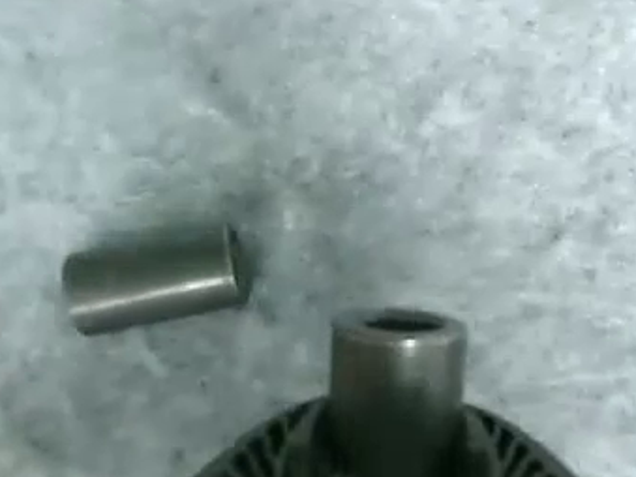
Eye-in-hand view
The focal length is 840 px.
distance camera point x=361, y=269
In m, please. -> 0.181
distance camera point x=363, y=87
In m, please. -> 0.195
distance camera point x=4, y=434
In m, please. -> 0.181
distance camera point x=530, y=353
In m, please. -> 0.170
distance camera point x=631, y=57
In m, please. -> 0.189
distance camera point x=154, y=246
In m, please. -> 0.177
